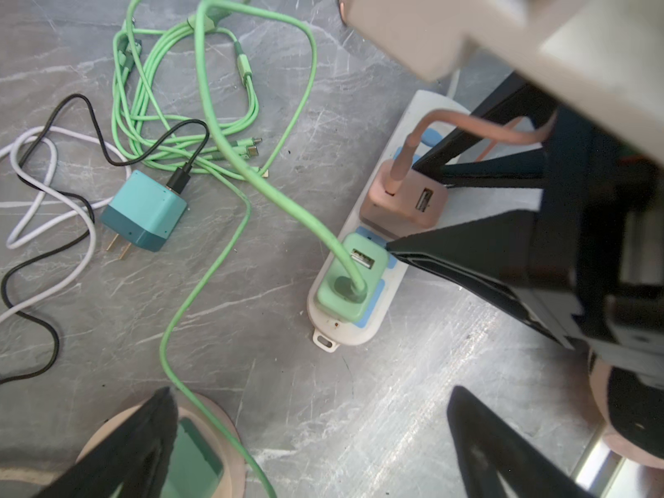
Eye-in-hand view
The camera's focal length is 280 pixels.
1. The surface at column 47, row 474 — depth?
~17.0 centimeters
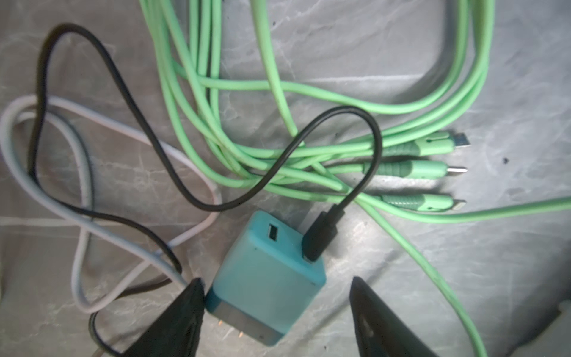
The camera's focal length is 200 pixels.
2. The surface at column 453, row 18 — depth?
~7.9 centimeters
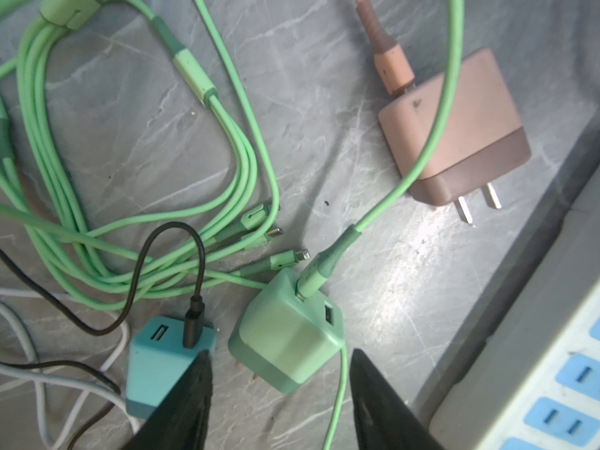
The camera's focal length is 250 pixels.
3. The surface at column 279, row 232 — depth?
~13.0 centimeters
